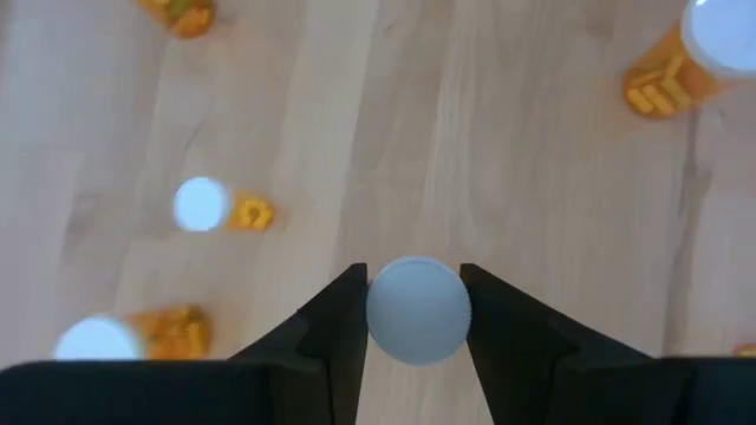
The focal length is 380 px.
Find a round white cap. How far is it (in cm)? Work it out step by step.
Location: (418, 299)
Endpoints: (418, 256), (418, 364)
Span in the image = 364 - 256 = 108 px
Real span ~ 2.6 cm
Depth = focal length * real span / span in the image = 380 * 2.6 / 108 = 9.1 cm
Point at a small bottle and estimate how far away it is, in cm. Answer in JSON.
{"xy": [699, 59], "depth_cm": 15.4}
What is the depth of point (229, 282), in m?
0.239
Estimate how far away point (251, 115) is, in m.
0.246
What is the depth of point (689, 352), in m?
0.200
